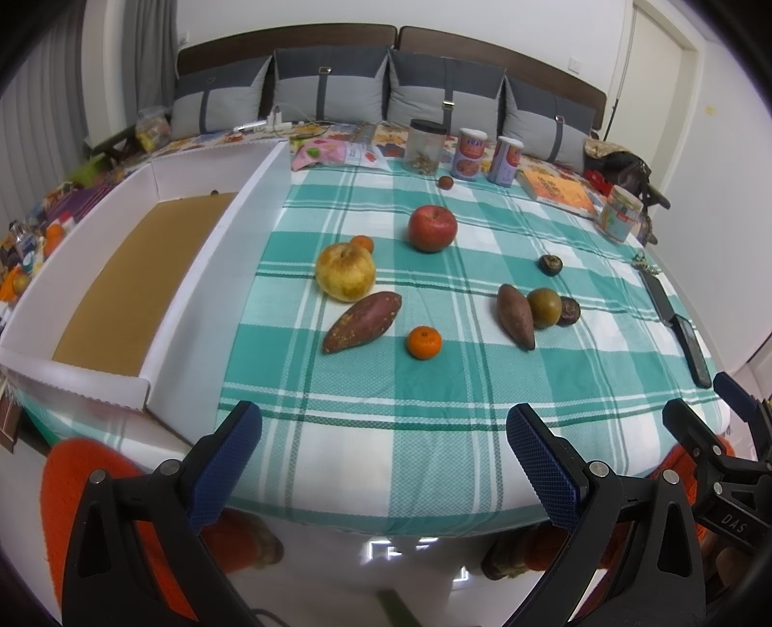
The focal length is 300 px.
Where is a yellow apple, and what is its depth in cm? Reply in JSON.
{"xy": [344, 266], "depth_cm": 29.9}
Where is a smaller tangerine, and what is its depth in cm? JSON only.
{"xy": [424, 340], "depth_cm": 27.8}
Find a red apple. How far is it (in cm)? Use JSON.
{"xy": [433, 227], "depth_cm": 37.2}
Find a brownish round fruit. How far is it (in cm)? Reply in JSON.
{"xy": [545, 303], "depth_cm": 31.0}
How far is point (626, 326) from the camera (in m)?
0.357
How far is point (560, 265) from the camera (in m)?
0.403
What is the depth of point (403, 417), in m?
0.247
